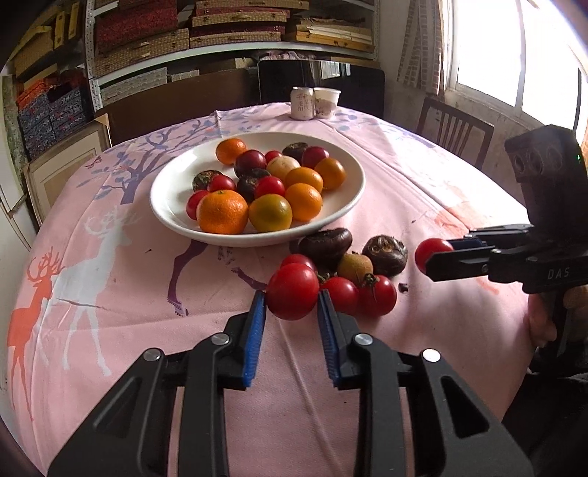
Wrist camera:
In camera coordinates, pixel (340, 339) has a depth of 82 millimeters.
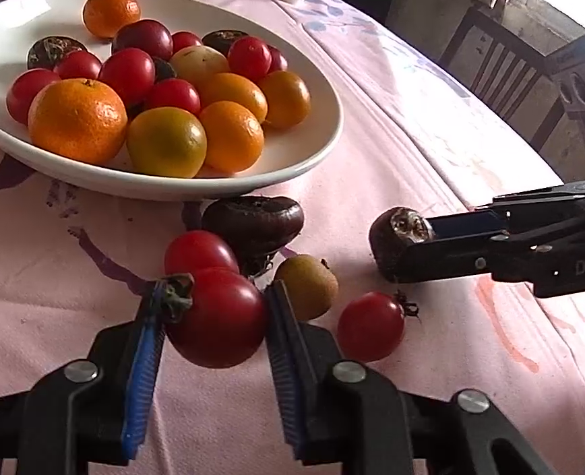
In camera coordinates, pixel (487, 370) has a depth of 196 millimeters.
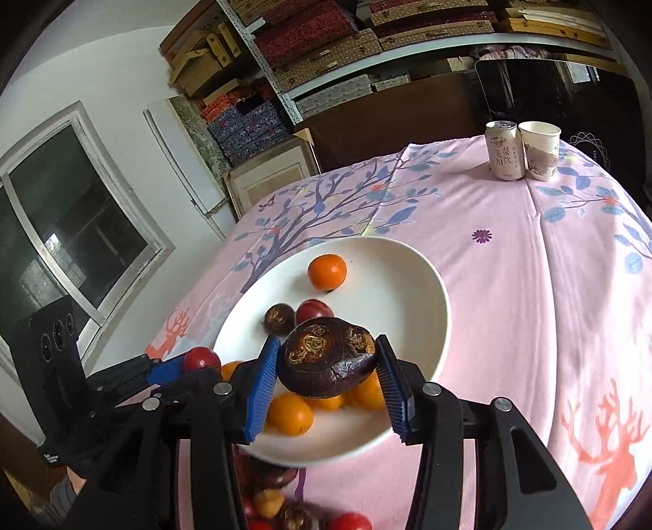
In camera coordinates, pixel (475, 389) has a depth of 155 millimeters.
